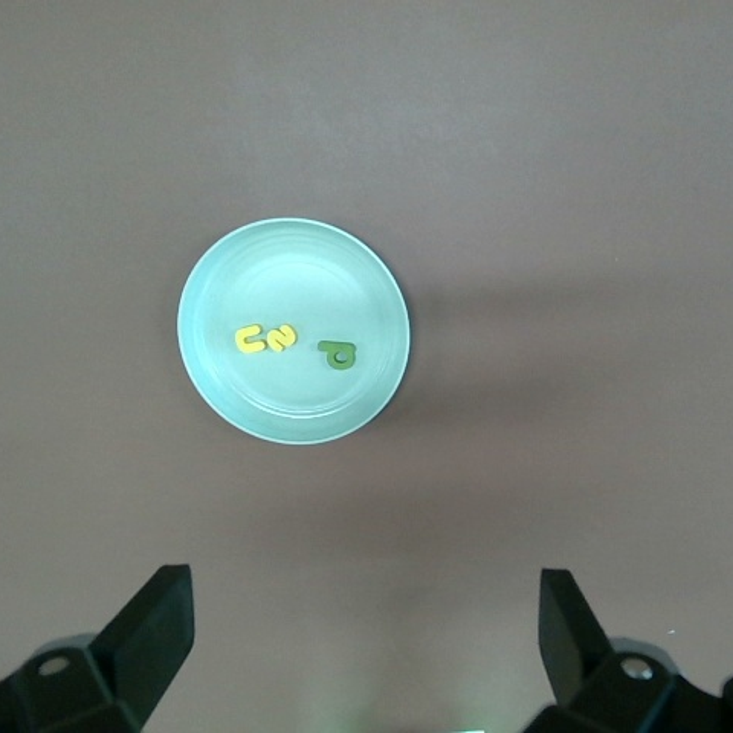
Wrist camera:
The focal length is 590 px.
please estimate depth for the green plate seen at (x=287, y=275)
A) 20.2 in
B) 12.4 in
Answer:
A
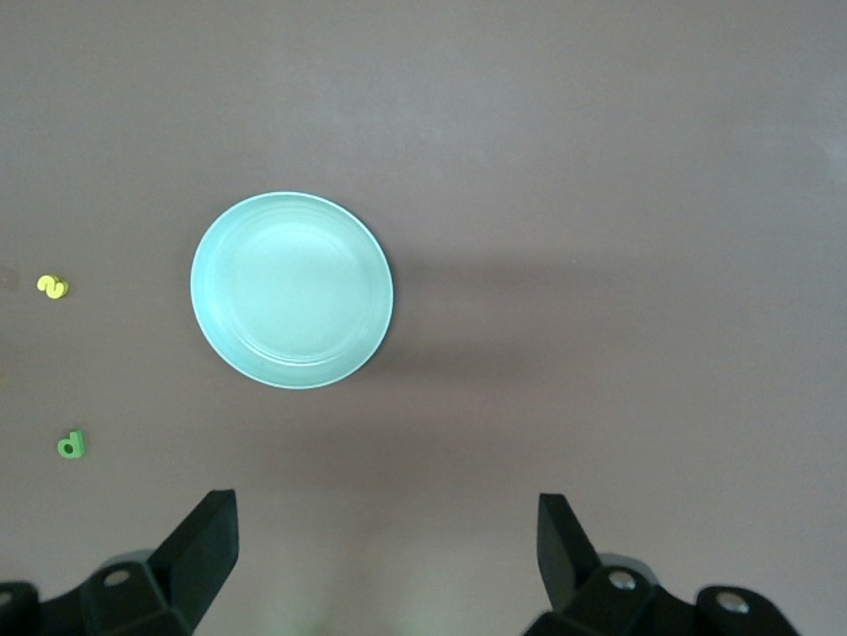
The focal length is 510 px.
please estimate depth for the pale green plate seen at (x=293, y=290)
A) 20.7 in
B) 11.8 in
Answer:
A
